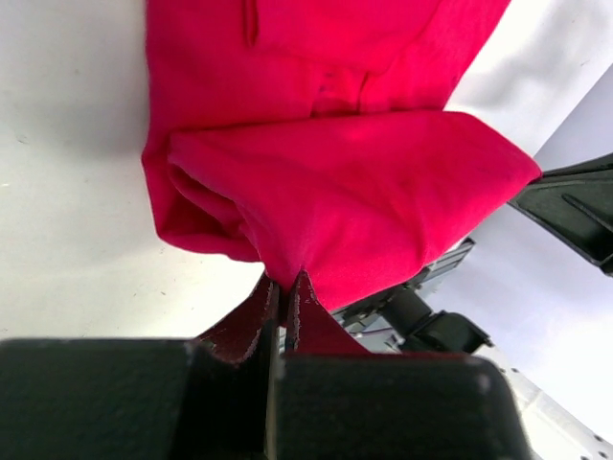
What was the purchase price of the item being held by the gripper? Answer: The photo does not show its price.
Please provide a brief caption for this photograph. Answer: Robotic grippers handling a red cloth
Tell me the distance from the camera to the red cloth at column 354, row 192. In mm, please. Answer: approximately 176 millimetres
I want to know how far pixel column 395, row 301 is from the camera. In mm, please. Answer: approximately 561 millimetres
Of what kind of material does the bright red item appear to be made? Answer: Soft fabric
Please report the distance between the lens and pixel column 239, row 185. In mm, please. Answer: approximately 146 millimetres
